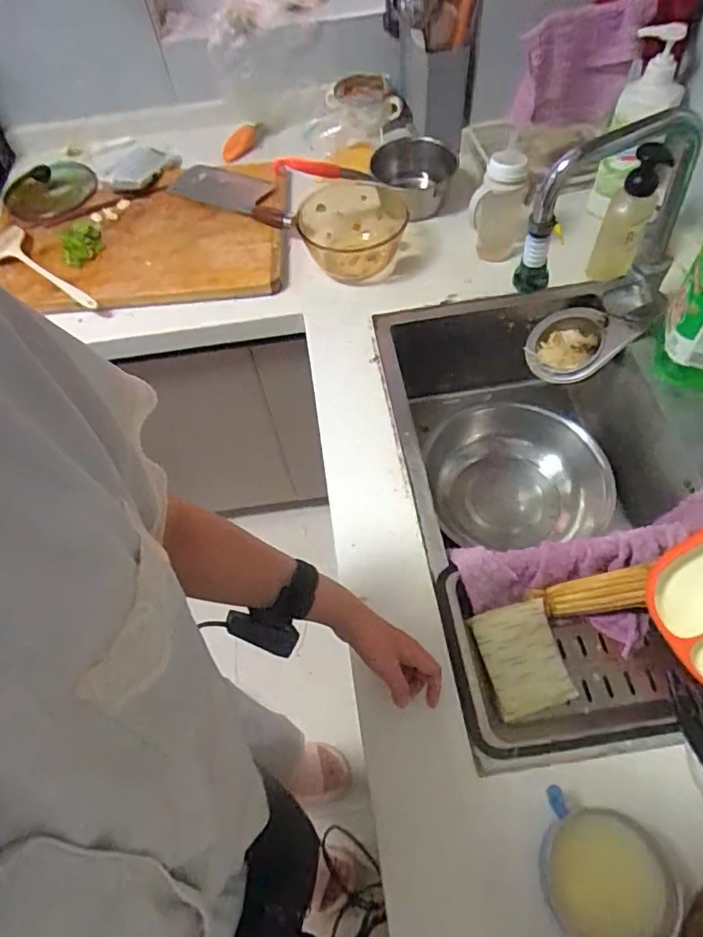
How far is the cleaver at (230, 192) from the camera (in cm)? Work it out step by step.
Edges: (175, 180), (292, 218)
Real size ≈ 22.5 cm
Size in the image = √((292 − 175)² + (218 − 180)²) = 123 px
Focal length ≈ 560 px
Distance from the camera = focal length × real size ÷ size in the image = 560 × 22.5 ÷ 123 = 102.4 cm
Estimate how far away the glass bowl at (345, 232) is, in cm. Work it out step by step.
Edges: (295, 225), (407, 225)
Real size ≈ 19.0 cm
Size in the image = 407 − 295 = 112 px
Distance from the camera = focal length × real size ÷ size in the image = 560 × 19.0 ÷ 112 = 95.0 cm
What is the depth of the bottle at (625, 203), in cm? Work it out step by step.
Edges: (661, 143), (599, 281)
Real size ≈ 21.9 cm
Size in the image = √((661 − 599)² + (281 − 143)²) = 151 px
Distance from the camera = focal length × real size ÷ size in the image = 560 × 21.9 ÷ 151 = 81.2 cm
